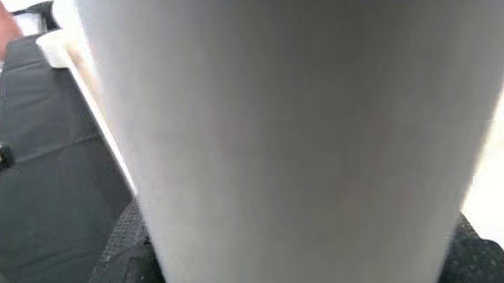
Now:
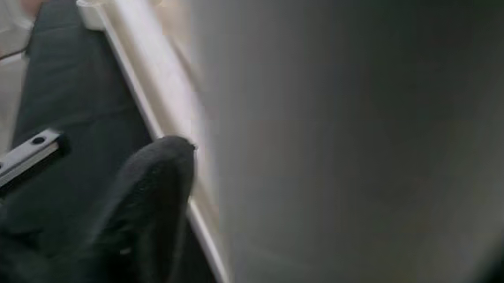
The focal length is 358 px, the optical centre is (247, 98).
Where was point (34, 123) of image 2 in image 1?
hidden
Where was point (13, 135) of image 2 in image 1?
out of view
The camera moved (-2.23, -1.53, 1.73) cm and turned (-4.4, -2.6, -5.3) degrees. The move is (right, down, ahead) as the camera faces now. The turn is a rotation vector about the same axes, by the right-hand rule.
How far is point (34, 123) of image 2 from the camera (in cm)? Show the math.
In image 1: hidden, so can't triangulate
Depth ≈ 36.4 cm
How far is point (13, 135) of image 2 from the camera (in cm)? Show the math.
In image 1: out of view, so can't triangulate
Depth ≈ 35.0 cm
